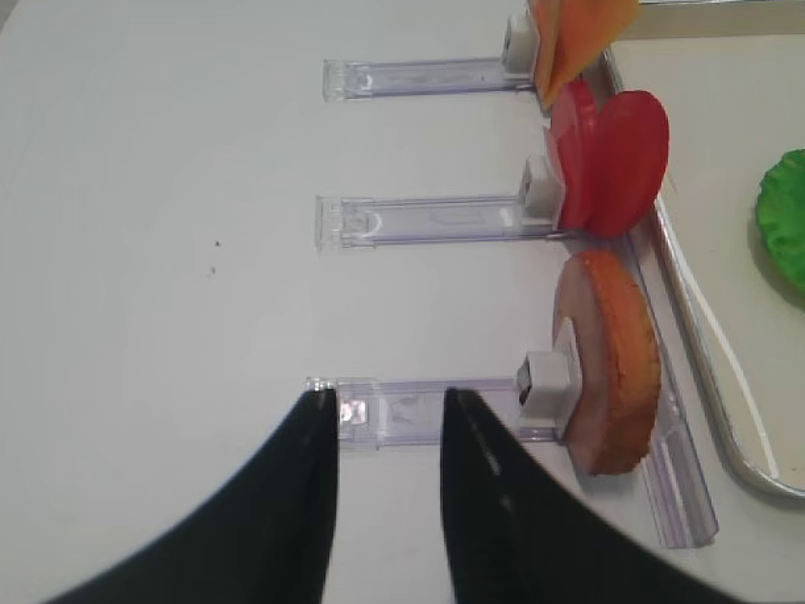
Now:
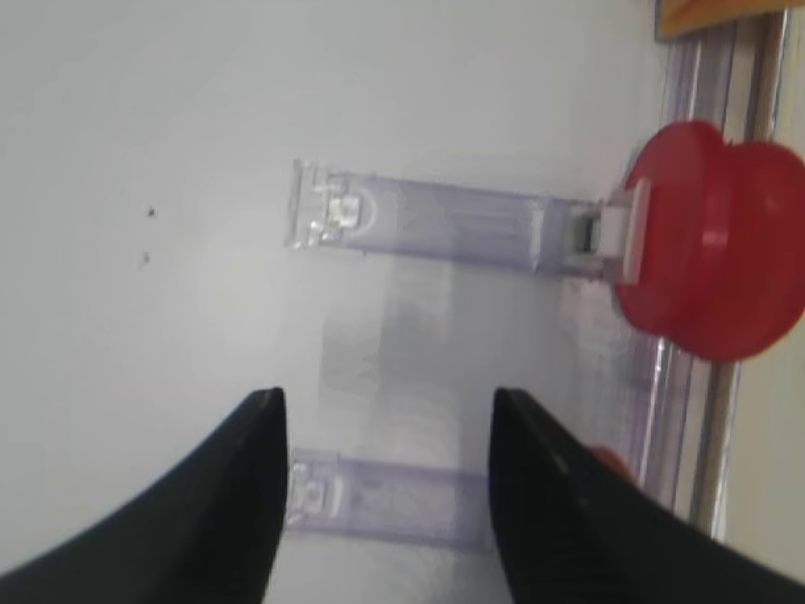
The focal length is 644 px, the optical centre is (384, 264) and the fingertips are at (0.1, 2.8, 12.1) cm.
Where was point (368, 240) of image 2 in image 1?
[377, 237]
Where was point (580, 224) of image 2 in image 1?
[522, 190]
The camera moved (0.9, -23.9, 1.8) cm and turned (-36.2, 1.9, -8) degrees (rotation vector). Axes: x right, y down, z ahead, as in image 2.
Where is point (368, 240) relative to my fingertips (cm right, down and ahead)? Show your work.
In image 1: (377, 237)
Lens distortion: small
Without the rotation = (377, 237) rotated by (36.2, -1.9, 8) degrees = (390, -252)
Parallax in y = -252 - 240 = -492 px
Pixels from centre = -252 - 264 = -516 px
Depth = (focal length × move down - pixels from centre × move ahead) / parallax = (644 × (-23.9) - (-516) × 1.8) / (-492) = (-15391.6 - (-928.8)) / (-492) = -14462.8 / (-492) = 29.4 cm
Right of the camera = (x - centre x) × depth / focal length = (368 - 384) × 29.4 / 644 = -0.7 cm
Down from the camera = (y - centre y) × depth / focal length = (240 - 264) × 29.4 / 644 = -1.1 cm
From the fingertips = (right, down, depth) - fingertips = (-0.7, -1.1, 29.4) - (0.1, 2.8, 12.1) = (-0.8, -3.9, 17.3) cm
Between the fingers? no
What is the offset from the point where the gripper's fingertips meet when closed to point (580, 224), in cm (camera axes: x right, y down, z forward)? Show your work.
In image 1: (522, 190)
Lens distortion: small
Without the rotation = (522, 190) rotated by (36.2, -1.9, 8) degrees = (589, -296)
Parallax in y = -296 - 224 = -520 px
Pixels from centre = -296 - 264 = -560 px
Depth = (focal length × move down - pixels from centre × move ahead) / parallax = (644 × (-23.9) - (-560) × 1.8) / (-520) = (-15391.6 - (-1008)) / (-520) = -14383.6 / (-520) = 27.7 cm
Right of the camera = (x - centre x) × depth / focal length = (580 - 384) × 27.7 / 644 = 8.4 cm
Down from the camera = (y - centre y) × depth / focal length = (224 - 264) × 27.7 / 644 = -1.7 cm
From the fingertips = (right, down, depth) - fingertips = (8.4, -1.7, 27.7) - (0.1, 2.8, 12.1) = (8.3, -4.5, 15.6) cm
Between the fingers? no
